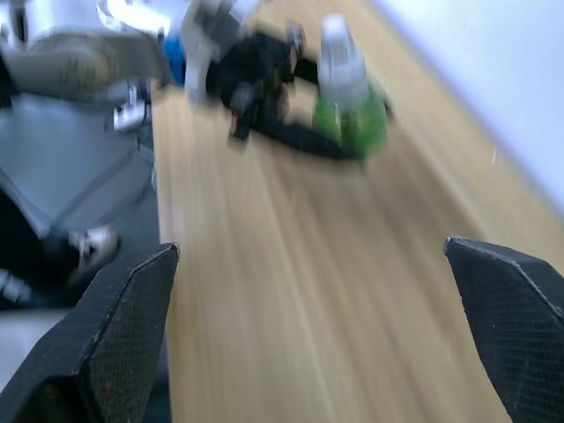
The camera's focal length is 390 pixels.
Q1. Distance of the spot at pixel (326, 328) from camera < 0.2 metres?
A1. no

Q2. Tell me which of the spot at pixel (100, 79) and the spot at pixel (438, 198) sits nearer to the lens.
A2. spot at pixel (100, 79)

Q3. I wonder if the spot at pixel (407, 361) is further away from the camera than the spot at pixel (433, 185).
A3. no

